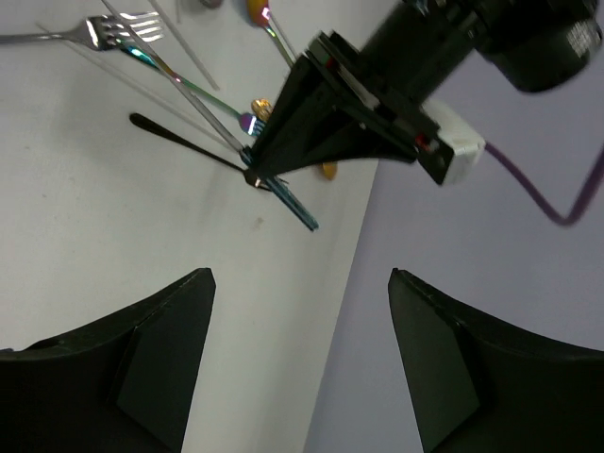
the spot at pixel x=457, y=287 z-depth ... 59cm
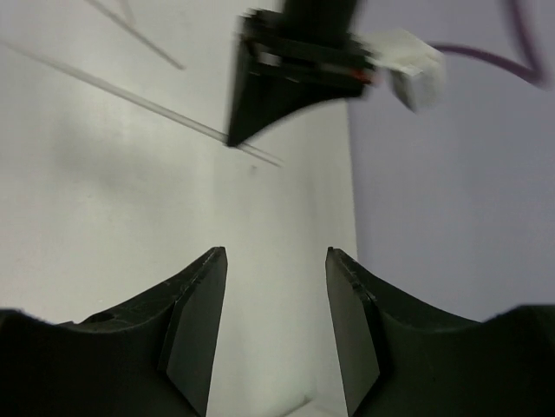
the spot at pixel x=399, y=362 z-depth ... 6cm
